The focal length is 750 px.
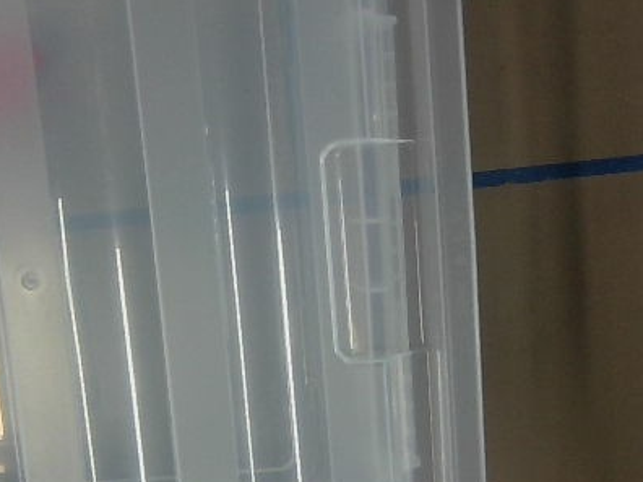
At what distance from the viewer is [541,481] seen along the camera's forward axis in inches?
19.44

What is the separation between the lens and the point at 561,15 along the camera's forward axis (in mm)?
465

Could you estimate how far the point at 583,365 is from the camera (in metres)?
0.487

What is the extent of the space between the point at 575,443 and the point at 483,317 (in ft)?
0.345

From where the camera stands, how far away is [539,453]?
1.613ft

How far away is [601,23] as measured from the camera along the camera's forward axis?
0.467m

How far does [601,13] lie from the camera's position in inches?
18.34

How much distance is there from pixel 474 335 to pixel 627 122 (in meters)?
0.232

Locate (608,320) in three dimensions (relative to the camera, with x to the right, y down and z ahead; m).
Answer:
(0.182, 0.051, 0.485)

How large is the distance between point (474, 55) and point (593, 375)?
217mm

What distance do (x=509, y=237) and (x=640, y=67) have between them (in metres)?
0.130

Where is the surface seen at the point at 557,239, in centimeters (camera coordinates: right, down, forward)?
(14.8, -0.1, 47.8)

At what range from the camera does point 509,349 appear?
1.586 feet

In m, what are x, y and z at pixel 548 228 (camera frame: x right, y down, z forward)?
(0.141, -0.008, 0.477)

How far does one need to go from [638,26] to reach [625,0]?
0.018m

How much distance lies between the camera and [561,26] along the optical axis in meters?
0.465

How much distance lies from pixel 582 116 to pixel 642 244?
9.0 cm

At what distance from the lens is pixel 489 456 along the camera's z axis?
1.610 feet
